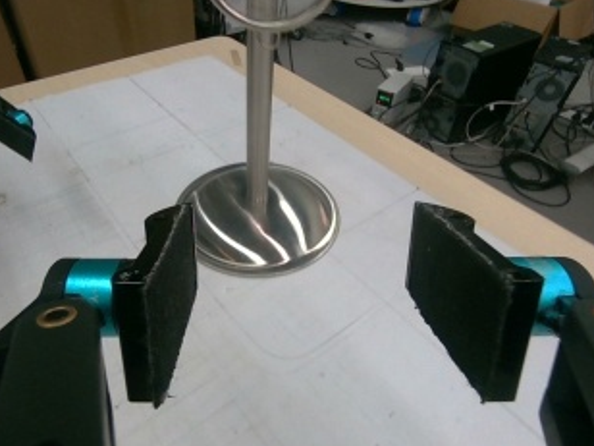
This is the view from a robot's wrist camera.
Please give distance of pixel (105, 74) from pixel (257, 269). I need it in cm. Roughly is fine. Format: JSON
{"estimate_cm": 45}
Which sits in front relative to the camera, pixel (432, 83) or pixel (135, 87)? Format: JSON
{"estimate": "pixel (135, 87)"}
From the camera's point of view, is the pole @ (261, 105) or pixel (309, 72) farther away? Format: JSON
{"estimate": "pixel (309, 72)"}
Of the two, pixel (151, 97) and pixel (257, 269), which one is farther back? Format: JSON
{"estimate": "pixel (151, 97)"}
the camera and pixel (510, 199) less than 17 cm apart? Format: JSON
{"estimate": false}
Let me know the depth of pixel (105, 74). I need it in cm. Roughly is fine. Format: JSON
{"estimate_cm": 60}
